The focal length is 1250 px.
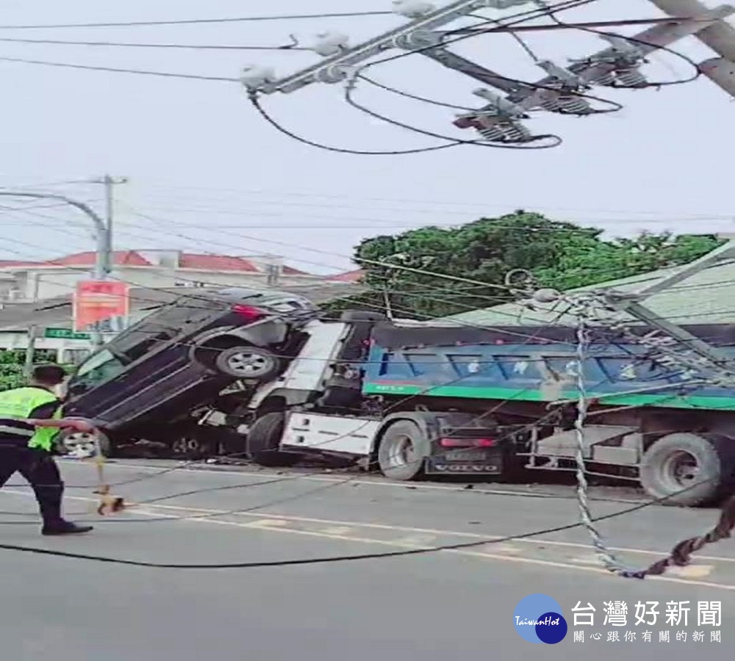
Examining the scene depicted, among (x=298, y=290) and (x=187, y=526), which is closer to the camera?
(x=187, y=526)

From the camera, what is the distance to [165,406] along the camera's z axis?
18844mm

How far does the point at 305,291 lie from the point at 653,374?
983 cm

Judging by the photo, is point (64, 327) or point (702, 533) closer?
point (702, 533)

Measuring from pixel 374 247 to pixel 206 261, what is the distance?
26.8m

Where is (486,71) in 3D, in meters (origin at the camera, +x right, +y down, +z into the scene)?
(0.93, -2.04, 9.80)

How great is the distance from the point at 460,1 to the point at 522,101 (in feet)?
3.43

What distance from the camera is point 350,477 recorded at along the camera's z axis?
1678cm

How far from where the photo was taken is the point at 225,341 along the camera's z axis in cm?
1781

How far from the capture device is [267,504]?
13344mm

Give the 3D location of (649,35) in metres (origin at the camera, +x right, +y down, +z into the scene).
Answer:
(2.05, -2.14, 9.06)

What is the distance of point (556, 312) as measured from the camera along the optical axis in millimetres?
10789

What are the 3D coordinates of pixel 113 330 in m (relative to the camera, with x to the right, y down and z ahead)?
(-5.09, -0.01, 25.03)

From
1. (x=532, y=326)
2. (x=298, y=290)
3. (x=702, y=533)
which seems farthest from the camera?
(x=298, y=290)

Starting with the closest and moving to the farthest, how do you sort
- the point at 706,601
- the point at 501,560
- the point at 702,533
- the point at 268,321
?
the point at 706,601
the point at 501,560
the point at 702,533
the point at 268,321

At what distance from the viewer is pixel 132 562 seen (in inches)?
339

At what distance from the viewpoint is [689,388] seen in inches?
508

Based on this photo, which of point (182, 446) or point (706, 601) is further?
point (182, 446)

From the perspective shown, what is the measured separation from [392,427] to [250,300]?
9.28 ft

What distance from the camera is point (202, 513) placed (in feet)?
40.4

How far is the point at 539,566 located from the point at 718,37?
3820 mm

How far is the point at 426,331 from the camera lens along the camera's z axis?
16.1 metres

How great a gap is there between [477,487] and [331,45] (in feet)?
22.8
